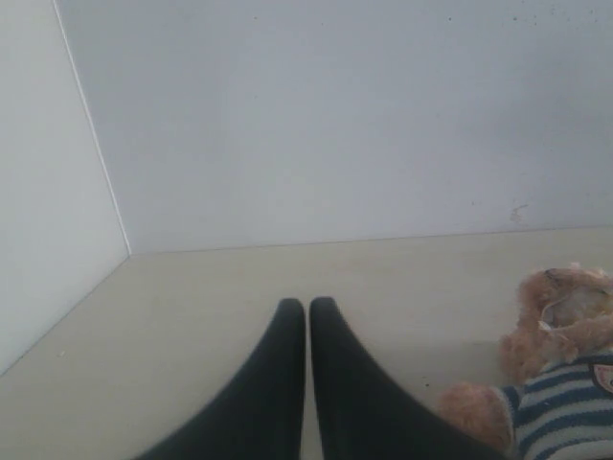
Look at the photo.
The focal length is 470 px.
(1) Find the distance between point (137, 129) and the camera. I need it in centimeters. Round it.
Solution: 66 centimeters
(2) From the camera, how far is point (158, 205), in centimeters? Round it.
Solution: 71 centimeters
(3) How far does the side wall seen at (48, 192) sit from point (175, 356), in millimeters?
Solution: 262 millimeters
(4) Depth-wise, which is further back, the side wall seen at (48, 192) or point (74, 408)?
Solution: The side wall seen at (48, 192)
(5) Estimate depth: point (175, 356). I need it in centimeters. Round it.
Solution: 50 centimeters
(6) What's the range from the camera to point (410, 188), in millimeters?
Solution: 653 millimeters
